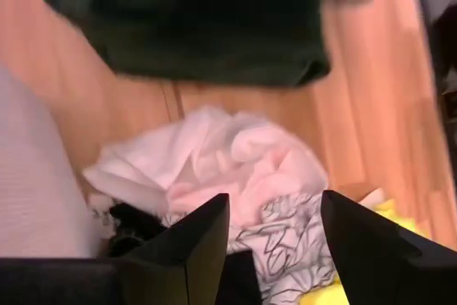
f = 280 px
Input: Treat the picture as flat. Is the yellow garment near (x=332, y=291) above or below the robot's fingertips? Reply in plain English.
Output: In the picture, the yellow garment near (x=332, y=291) is below the robot's fingertips.
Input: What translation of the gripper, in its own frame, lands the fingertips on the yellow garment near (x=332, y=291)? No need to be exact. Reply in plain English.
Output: The hand-frame displacement from the fingertips to the yellow garment near (x=332, y=291) is 70 millimetres to the right, 173 millimetres down and 120 millimetres forward.
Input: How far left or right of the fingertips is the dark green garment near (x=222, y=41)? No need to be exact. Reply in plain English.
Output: The TCP must translate sideways to align with the dark green garment near (x=222, y=41), by 47 millimetres to the left.
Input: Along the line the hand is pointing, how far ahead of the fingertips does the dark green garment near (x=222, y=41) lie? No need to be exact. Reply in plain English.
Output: In the gripper's forward direction, the gap from the tips to the dark green garment near (x=222, y=41) measures 240 millimetres.
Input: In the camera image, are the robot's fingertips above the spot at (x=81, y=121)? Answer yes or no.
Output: No.
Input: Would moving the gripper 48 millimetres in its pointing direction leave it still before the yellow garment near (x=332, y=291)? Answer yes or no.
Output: yes
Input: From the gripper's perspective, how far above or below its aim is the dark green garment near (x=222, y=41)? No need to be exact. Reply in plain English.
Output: For the arm to point straight at the dark green garment near (x=222, y=41), its up/down shift in the gripper's own frame is 70 millimetres up.
